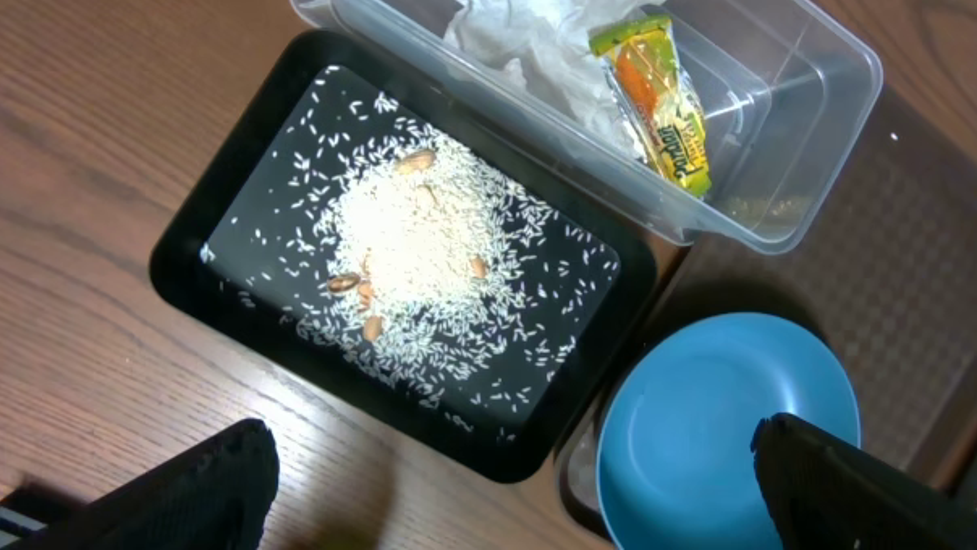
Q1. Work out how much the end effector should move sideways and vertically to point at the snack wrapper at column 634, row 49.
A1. You point straight at the snack wrapper after moving 7.8 cm to the right and 4.6 cm up.

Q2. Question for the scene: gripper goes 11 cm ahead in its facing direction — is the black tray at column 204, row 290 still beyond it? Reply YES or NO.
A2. YES.

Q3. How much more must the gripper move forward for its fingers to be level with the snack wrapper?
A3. Depth-wise, along the approach, the snack wrapper lies in front of the fingers by 28.3 cm.

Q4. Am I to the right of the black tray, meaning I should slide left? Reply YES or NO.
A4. YES.

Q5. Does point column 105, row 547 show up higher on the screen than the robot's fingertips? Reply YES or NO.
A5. NO.

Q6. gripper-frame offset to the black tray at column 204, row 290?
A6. The fingertips will meet the black tray at column 204, row 290 after a gripper-frame move of 19.6 cm to the left, 9.2 cm down and 22.0 cm forward.

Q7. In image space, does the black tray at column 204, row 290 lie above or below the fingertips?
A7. In the shot, the black tray at column 204, row 290 is above the fingertips.

